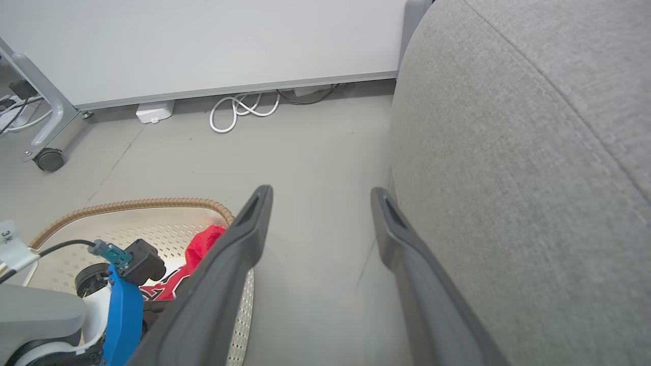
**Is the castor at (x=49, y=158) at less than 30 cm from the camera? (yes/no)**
no

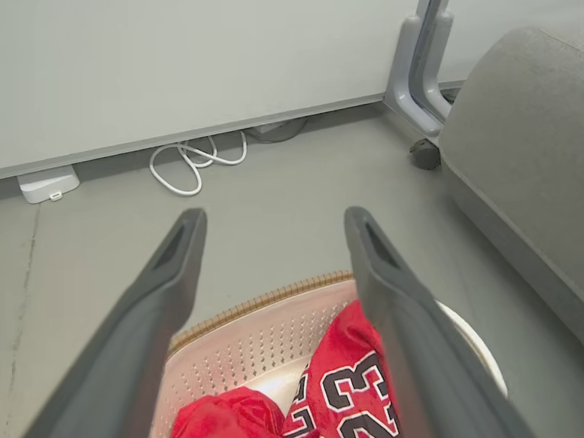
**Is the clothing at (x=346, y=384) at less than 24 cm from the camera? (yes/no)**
no

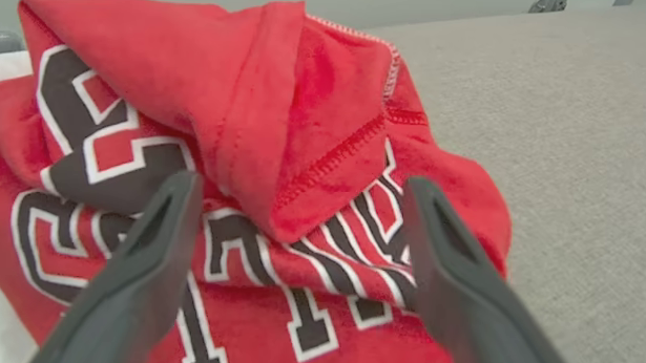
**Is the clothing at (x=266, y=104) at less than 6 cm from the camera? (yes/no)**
no

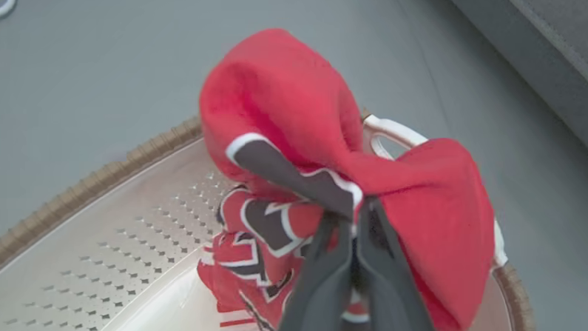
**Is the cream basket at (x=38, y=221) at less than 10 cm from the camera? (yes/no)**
no

